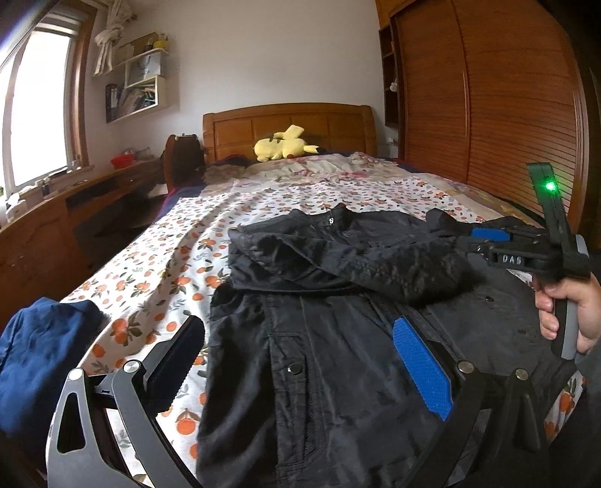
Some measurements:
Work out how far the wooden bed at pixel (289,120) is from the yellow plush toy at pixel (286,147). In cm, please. about 33.3cm
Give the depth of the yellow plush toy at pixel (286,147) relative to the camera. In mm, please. about 1598mm
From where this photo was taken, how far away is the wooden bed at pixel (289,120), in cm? about 170.1cm
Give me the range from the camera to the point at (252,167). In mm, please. about 1530mm
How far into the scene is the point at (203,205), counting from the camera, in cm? about 94.8cm
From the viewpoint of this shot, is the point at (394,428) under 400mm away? yes
